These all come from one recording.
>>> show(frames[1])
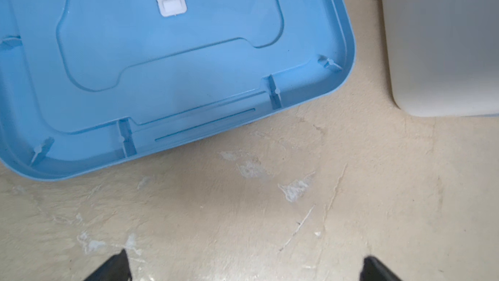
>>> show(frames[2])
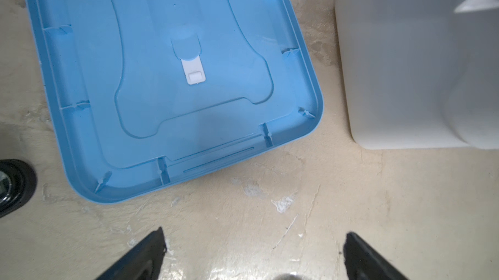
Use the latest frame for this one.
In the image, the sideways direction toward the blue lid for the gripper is left.
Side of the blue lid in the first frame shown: left.
